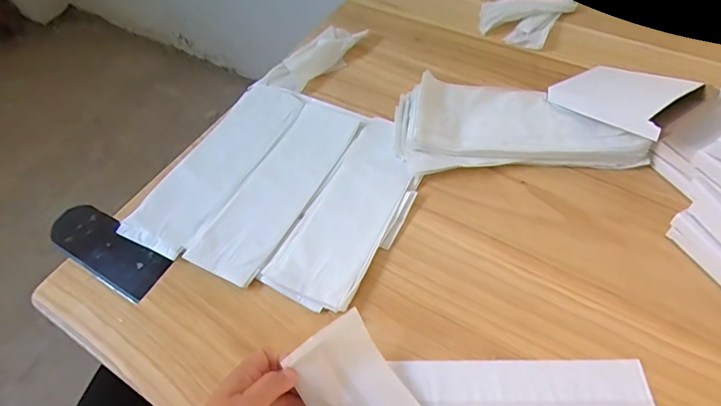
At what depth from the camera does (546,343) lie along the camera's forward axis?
415 mm

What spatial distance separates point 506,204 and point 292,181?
0.243 metres

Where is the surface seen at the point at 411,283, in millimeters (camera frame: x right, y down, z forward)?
(52, 81, 461)

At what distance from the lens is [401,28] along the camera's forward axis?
2.374 feet

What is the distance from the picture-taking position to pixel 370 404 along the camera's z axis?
372mm

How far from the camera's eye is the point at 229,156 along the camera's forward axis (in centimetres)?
57.3

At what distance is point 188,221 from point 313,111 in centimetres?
21.8

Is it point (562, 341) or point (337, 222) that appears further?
point (337, 222)

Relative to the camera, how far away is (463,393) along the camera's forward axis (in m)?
0.392

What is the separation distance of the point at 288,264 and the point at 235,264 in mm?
57

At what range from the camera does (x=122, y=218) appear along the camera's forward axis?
1.763ft

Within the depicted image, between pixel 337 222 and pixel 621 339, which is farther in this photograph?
pixel 337 222

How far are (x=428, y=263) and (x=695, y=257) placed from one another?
0.250 m

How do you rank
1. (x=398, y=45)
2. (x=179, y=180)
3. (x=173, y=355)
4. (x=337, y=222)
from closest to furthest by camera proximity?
(x=173, y=355) < (x=337, y=222) < (x=179, y=180) < (x=398, y=45)

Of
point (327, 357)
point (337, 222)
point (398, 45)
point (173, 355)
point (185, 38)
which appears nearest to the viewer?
point (327, 357)

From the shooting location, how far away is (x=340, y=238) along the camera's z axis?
0.483 metres

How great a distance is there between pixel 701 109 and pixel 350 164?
0.365 m

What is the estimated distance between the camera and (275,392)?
34.5 centimetres

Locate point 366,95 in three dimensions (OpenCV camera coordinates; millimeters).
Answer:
(8, -152, 649)

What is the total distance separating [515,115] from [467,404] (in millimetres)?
329

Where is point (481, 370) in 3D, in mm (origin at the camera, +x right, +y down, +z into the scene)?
(107, 147, 405)

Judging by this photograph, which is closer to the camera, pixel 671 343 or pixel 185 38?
pixel 671 343

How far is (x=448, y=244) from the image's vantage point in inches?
18.93
